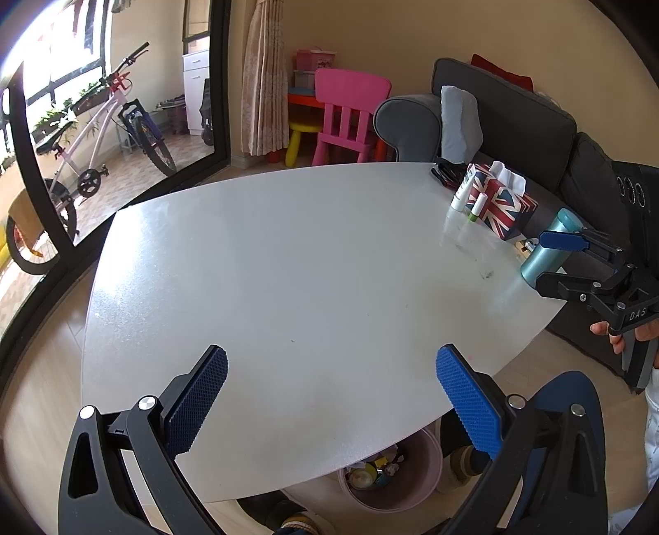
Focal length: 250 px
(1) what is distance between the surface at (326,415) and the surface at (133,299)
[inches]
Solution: 11.8 in
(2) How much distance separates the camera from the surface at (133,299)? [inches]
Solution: 10.8 in
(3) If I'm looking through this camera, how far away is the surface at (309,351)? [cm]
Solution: 26.9 cm
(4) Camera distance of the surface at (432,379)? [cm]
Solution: 25.9 cm
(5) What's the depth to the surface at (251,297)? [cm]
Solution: 30.4 cm
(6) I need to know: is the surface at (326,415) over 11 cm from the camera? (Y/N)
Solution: Y
